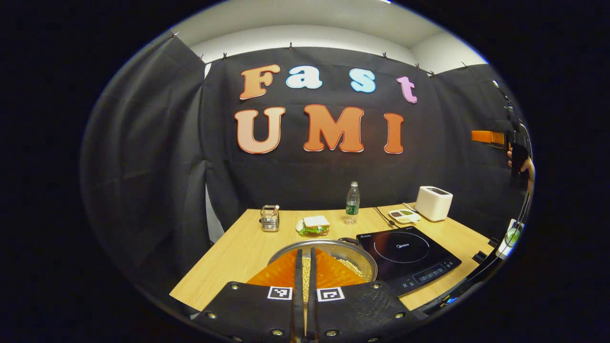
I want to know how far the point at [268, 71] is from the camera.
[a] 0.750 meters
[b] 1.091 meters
[a]
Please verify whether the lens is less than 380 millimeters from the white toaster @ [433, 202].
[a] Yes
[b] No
[b]
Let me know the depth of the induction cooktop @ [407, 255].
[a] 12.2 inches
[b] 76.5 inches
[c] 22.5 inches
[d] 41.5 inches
[a]
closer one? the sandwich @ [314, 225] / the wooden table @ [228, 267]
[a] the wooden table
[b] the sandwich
[a]
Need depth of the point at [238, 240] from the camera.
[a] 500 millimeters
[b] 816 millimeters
[a]
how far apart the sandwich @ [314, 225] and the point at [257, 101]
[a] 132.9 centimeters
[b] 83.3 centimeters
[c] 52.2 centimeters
[b]
